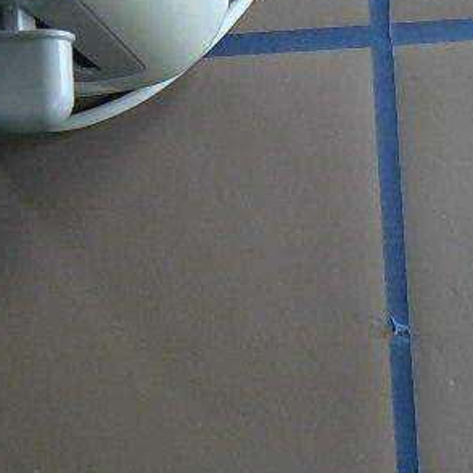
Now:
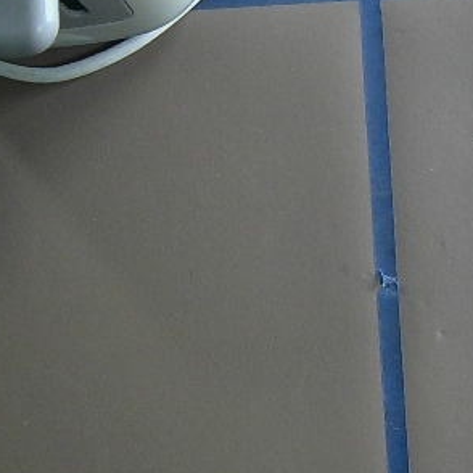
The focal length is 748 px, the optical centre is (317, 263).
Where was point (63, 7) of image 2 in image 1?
[76, 67]
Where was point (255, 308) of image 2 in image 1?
[266, 355]
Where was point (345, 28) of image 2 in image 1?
[356, 75]
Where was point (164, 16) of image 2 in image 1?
[176, 68]
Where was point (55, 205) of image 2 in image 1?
[65, 252]
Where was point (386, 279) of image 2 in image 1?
[399, 326]
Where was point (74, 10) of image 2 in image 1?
[87, 68]
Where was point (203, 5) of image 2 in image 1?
[214, 53]
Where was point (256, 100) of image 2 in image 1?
[267, 147]
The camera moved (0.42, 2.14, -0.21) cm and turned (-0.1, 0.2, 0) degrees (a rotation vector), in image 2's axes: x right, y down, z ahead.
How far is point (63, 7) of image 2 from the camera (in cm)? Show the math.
Same point in image 1: (76, 67)
Lens distortion: small
With the camera's turn undone = (76, 67) rotated by (0.1, -0.2, 0) degrees = (73, 65)
Parallax in y = 65 − 7 = 58 px
Pixels from centre = 65 − 263 = -198 px
Depth = (focal length × move down − pixels from centre × move ahead) ÷ parallax = (748 × 2.14 − (-198) × (-0.21)) ÷ 58 = (1600.72 − 41.58) ÷ 58 = 1559.14 ÷ 58 = 26.9 cm
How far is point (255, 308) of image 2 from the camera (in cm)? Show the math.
Same point in image 1: (266, 355)
Lens distortion: small
With the camera's turn undone = (266, 355) rotated by (0.1, -0.2, 0) degrees = (263, 354)
Parallax in y = 354 − 308 = 46 px
Pixels from centre = 354 − 263 = 91 px
Depth = (focal length × move down − pixels from centre × move ahead) ÷ parallax = (748 × 2.14 − 91 × (-0.21)) ÷ 46 = (1600.72 − (-19.11)) ÷ 46 = 1619.83 ÷ 46 = 35.2 cm
